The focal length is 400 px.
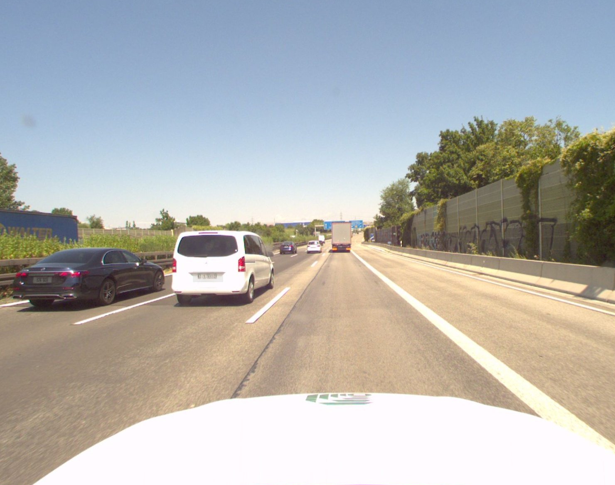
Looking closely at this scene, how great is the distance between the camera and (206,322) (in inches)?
314

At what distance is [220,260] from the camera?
8.33 meters

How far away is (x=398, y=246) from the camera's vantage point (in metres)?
51.3

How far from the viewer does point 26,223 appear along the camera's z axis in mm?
28068

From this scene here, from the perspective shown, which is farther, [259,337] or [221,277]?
[221,277]

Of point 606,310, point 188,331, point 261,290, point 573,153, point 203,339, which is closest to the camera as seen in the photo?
point 203,339

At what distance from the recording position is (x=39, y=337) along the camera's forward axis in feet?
23.5

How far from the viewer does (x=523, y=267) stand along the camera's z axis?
14.1 m

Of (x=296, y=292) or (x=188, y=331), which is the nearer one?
(x=188, y=331)

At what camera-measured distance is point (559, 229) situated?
1510 cm

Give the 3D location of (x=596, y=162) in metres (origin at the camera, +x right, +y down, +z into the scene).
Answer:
(9.56, -2.61, 12.67)

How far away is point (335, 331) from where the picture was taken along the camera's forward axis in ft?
22.4

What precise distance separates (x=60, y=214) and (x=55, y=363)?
30.1m

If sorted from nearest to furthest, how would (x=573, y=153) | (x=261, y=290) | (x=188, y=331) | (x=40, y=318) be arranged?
(x=188, y=331) < (x=40, y=318) < (x=261, y=290) < (x=573, y=153)

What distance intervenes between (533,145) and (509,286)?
1914cm

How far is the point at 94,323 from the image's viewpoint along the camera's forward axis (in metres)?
8.21

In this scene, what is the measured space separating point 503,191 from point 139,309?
18192mm

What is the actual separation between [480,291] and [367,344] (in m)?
7.23

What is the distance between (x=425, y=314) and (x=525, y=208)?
12324mm

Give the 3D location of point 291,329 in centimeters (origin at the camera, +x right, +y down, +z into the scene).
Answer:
(-24, 150, 706)

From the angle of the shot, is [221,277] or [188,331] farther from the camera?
[221,277]

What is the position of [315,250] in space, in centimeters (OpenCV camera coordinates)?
(122, 101, 5017)

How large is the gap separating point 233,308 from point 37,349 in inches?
139
